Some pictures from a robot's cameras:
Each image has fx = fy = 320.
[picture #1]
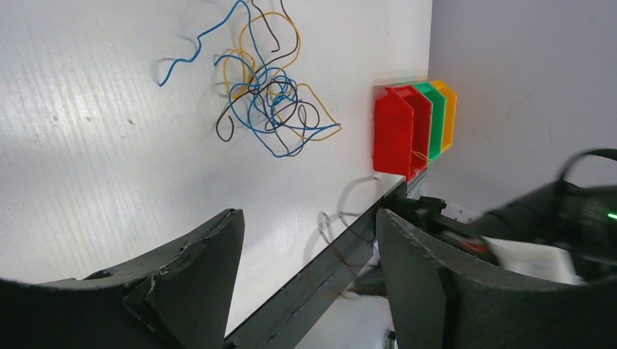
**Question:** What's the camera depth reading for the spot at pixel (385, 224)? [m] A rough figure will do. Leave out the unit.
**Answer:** 0.13

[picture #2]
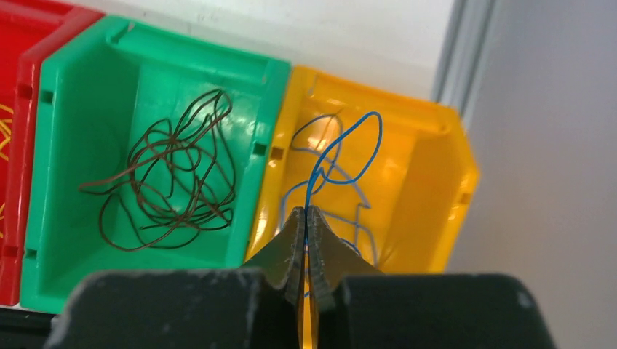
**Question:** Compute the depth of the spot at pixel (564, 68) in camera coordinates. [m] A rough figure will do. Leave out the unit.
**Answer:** 0.21

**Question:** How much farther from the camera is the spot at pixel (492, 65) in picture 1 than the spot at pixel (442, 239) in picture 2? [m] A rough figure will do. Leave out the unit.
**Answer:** 0.63

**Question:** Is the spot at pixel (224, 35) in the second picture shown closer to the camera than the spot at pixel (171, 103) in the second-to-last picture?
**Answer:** yes

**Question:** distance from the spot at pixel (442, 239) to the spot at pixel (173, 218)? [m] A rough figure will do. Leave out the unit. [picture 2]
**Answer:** 0.20

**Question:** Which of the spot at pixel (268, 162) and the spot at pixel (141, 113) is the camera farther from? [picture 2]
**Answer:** spot at pixel (141, 113)

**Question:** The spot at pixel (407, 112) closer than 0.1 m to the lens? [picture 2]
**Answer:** no

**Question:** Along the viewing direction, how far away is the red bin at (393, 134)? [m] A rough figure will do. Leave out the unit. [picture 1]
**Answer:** 0.61

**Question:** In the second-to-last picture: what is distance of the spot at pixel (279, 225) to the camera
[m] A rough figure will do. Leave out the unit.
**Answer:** 0.43

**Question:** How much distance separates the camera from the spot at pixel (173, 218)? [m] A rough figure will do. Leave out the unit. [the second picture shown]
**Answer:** 0.25

